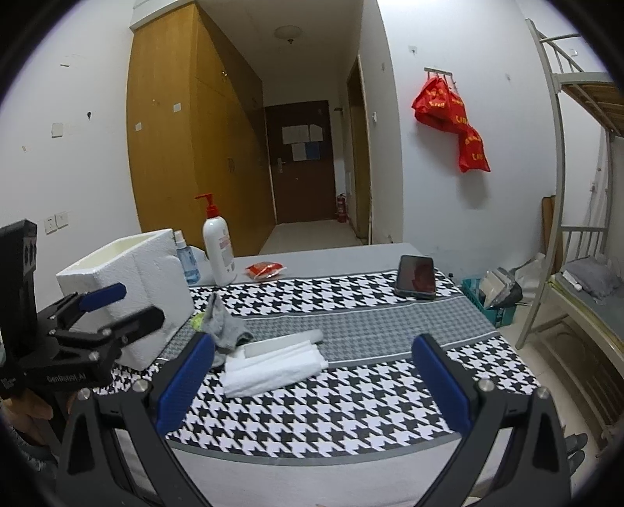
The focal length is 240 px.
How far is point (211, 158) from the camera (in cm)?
156.2
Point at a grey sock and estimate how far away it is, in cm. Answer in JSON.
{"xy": [224, 326], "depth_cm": 30.3}
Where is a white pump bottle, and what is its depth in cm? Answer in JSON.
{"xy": [218, 250], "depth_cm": 46.4}
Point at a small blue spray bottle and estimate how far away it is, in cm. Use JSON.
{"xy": [187, 261], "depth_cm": 51.0}
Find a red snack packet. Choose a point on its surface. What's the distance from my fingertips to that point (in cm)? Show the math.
Where the fingertips would meet: pixel (314, 331), depth ≈ 12.9 cm
Red snack packet: pixel (265, 269), depth ≈ 49.5 cm
Ahead = object depth - fingertip depth = 49.5 - 12.9 = 36.6 cm
Right of the fingertips ≈ -9.9 cm
Down from the fingertips ≈ -2.8 cm
Distance = √(ahead² + right² + down²) = √(36.6² + (-9.9)² + (-2.8)²) = 38.0 cm
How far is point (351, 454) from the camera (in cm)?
16.4
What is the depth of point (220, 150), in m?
1.73
